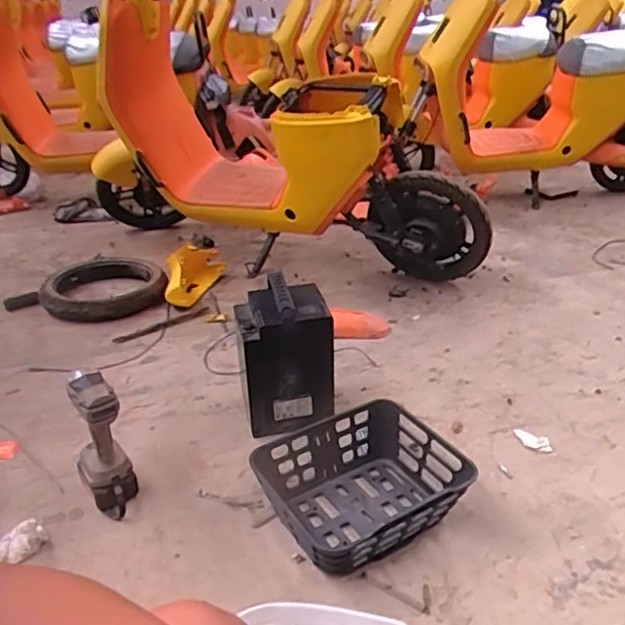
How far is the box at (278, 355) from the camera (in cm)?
121.6
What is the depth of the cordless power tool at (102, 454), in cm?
102.0
